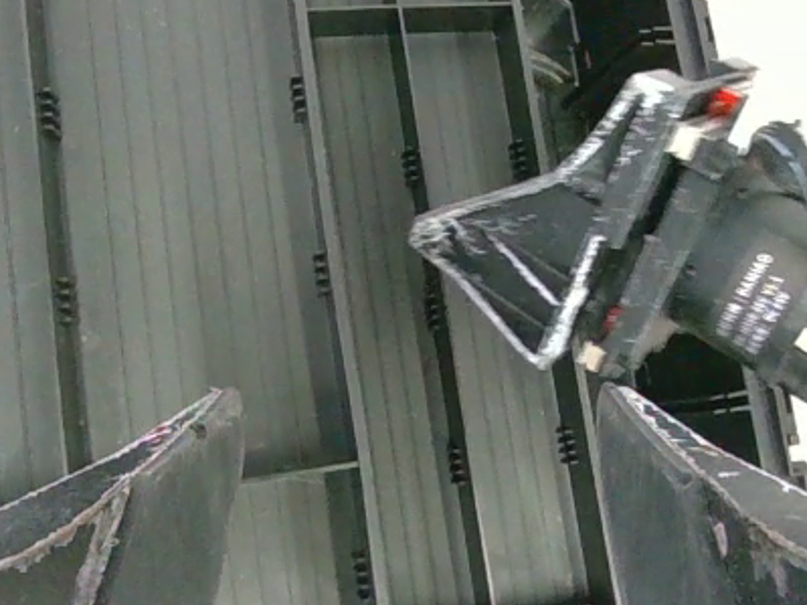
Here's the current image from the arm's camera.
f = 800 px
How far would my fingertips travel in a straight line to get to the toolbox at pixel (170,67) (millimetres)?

~212 millimetres

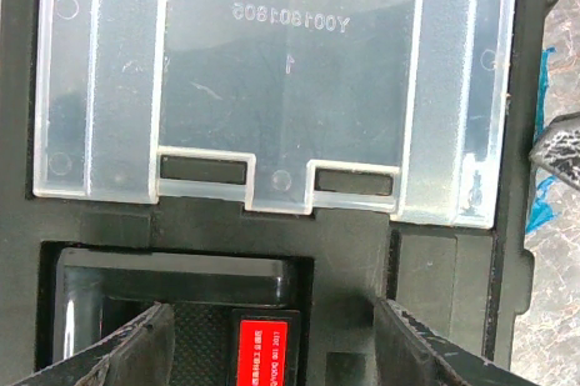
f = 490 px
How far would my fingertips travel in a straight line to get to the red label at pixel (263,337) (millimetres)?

~8 millimetres

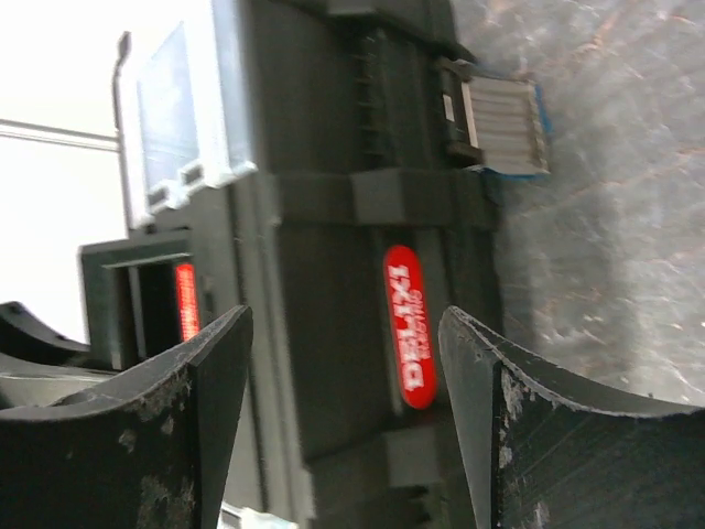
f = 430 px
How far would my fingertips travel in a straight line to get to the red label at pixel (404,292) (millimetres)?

~69 millimetres

